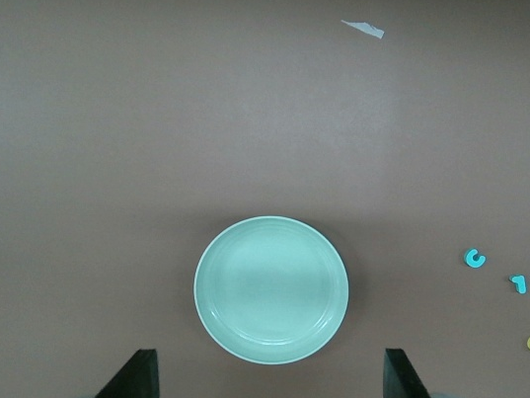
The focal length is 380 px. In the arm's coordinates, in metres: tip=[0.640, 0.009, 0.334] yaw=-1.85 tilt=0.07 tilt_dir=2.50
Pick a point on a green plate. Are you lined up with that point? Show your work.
Green plate: pixel (271, 279)
Where the gripper would land: (294, 221)
Gap right in the picture ≈ -0.032 m
Gap up in the picture ≈ -0.081 m
Picture right, in the arm's axes = (cos(yaw), sin(yaw)) = (cos(-1.85), sin(-1.85)) = (-0.276, -0.961)
Picture up, in the arm's axes = (-sin(yaw), cos(yaw)) = (0.961, -0.276)
Move = gap right * picture right + gap up * picture up = -0.032 * (-0.276, -0.961) + (-0.081) * (0.961, -0.276) = (-0.069, 0.053) m
Goal = tip + move = (0.640, 0.009) + (-0.069, 0.053) = (0.571, 0.062) m
Distance to move = sqrt((-0.069)^2 + 0.053^2) = 0.087 m
Lined up (within 0.02 m)? 0.087 >= 0.02, so no
